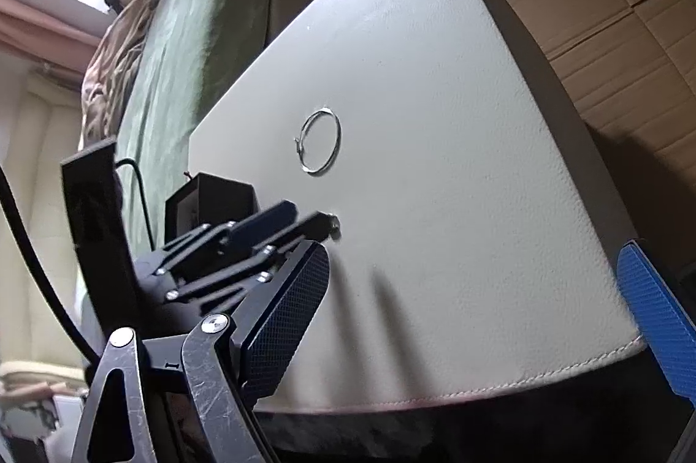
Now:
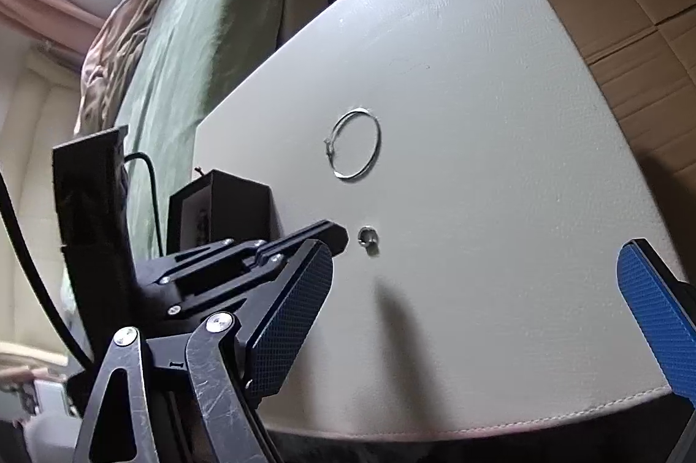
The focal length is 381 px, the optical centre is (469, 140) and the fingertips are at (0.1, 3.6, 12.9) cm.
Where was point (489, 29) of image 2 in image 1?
[431, 26]
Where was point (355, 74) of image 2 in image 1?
[319, 76]
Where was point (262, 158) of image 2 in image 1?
[244, 160]
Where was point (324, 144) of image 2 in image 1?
[295, 143]
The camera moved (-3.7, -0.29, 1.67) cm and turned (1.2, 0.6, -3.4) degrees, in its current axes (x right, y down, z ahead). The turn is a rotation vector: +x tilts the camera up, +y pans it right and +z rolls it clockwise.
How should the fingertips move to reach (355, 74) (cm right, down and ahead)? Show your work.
Same point in image 1: (319, 76)
Lens distortion: too large to triangulate
Depth by eye ≈ 27.9 cm
Right of the camera ≈ -8.7 cm
Down from the camera ≈ -5.1 cm
From the fingertips = (right, down, depth) − fingertips = (-8.7, -5.1, 27.9) − (0.1, 3.6, 12.9) = (-8.8, -8.7, 15.0) cm
If I closed now, would that point be between the fingertips? no
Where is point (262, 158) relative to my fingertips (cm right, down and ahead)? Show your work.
Same point in image 1: (244, 160)
Lens distortion: too large to triangulate
Depth by eye ≈ 30.9 cm
Right of the camera ≈ -18.9 cm
Down from the camera ≈ 1.6 cm
From the fingertips = (right, down, depth) − fingertips = (-18.9, 1.6, 30.9) − (0.1, 3.6, 12.9) = (-19.0, -2.0, 18.0) cm
If I closed now, would that point be between the fingertips? no
